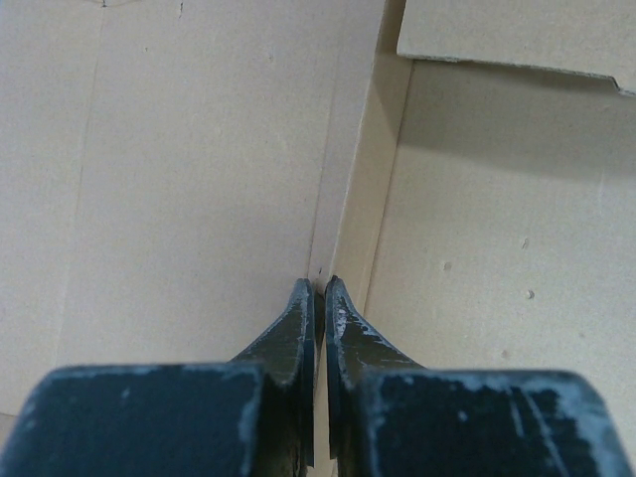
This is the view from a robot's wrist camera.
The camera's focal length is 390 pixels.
point <505, 100> depth value:
17 cm
front-most of point <331, 339>, point <568, 140>:
point <331, 339>
point <383, 305> distance to camera:
19 cm
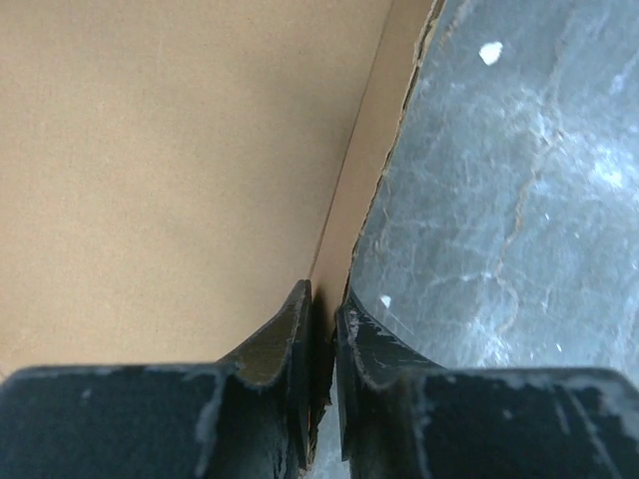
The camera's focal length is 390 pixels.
point <417, 309> depth value:
16 cm
front-most of point <466, 26>, point <123, 239>:
point <466, 26>
point <622, 239> distance to camera:
13 cm
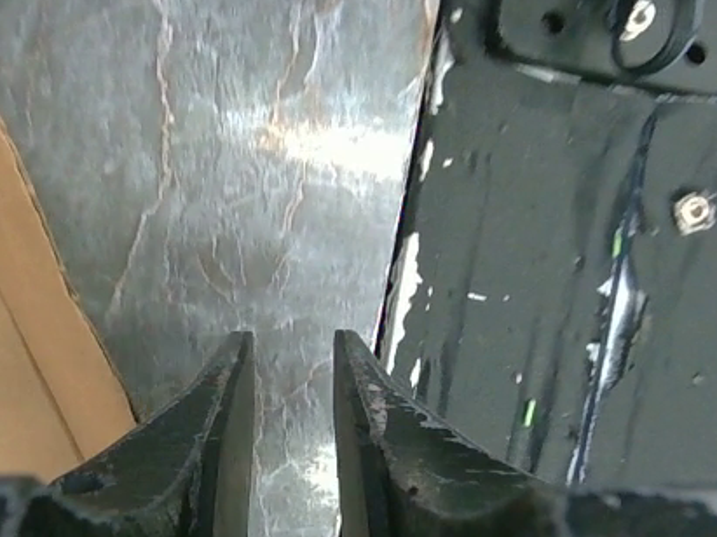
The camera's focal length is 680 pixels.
point <372, 405> depth value:
10 cm
front-most of point <567, 454>, point <421, 462>:
point <421, 462>
point <489, 441> distance to camera:
19 cm
